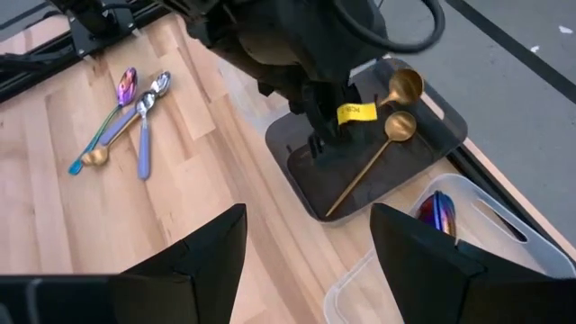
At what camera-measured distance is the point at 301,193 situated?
39.7 cm

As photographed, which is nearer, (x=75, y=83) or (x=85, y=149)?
(x=85, y=149)

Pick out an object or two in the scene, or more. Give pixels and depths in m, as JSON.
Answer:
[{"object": "rainbow spoon", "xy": [437, 214], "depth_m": 0.313}]

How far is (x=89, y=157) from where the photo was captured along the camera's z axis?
469mm

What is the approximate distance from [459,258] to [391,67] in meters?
0.353

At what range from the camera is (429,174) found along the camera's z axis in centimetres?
38.5

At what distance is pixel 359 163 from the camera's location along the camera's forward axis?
405mm

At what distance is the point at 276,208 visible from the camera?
40.2 cm

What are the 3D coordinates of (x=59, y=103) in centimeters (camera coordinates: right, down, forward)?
(-42.9, -11.4, 55.0)

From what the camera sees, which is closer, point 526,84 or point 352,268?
point 352,268

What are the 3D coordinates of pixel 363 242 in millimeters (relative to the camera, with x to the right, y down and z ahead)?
(99, 100, 367)

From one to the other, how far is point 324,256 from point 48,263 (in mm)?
408

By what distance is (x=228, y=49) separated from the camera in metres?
0.223

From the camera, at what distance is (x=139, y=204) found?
44.0cm

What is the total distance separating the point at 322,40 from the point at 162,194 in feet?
1.168

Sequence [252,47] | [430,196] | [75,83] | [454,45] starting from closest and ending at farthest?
[252,47]
[430,196]
[75,83]
[454,45]

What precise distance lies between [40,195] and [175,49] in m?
0.343

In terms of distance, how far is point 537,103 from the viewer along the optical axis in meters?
1.289
